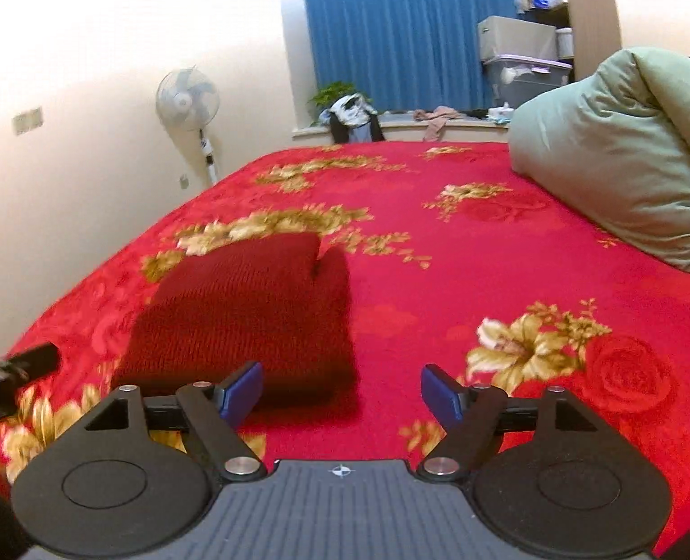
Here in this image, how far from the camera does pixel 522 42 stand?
64.22 inches

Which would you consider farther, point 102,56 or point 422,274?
point 102,56

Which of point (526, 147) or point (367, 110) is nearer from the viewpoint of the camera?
point (526, 147)

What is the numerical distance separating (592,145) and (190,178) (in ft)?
7.770

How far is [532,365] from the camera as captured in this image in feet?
1.052

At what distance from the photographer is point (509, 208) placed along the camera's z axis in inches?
28.96

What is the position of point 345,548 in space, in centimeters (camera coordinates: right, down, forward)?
(0.0, 3.8, 3.7)

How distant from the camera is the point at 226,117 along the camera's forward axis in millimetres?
1996

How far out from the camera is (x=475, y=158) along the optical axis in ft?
3.909

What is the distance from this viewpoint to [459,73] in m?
2.163

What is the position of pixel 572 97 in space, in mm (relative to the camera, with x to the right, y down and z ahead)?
(539, -439, 579)

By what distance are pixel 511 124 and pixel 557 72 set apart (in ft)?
4.278

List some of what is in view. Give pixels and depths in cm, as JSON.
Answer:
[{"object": "dark red knitted garment", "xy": [251, 316], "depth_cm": 31.8}, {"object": "standing fan", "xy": [188, 104], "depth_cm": 173.1}, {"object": "bulky pale green duvet", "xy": [616, 163], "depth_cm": 50.0}, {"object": "plant", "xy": [334, 92], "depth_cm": 216.3}, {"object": "red flowered bedspread", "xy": [459, 257], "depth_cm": 54.2}]

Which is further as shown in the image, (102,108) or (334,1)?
(334,1)

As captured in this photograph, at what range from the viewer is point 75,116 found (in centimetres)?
114.9

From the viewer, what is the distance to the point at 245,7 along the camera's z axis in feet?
5.314

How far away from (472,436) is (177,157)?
245.2 centimetres

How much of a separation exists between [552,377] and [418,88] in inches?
102.41
